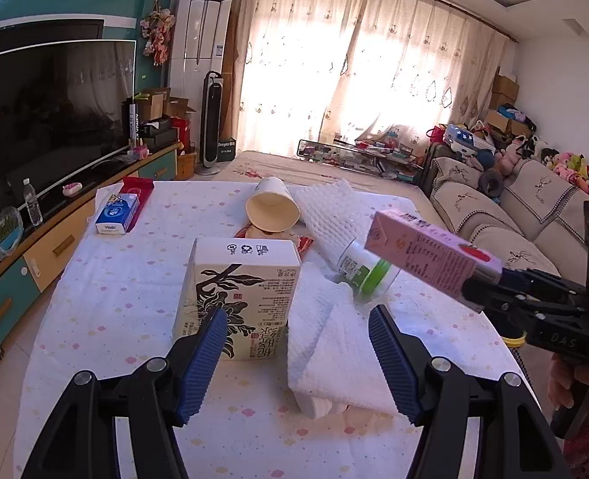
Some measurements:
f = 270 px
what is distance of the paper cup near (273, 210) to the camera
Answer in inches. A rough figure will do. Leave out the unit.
16
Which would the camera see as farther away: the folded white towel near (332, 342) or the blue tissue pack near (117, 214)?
blue tissue pack
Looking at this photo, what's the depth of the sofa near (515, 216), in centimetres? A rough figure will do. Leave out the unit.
156
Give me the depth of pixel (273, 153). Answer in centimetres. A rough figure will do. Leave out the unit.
263
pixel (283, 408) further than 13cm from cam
Yes.
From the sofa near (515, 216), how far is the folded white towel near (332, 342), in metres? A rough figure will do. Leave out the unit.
2.18
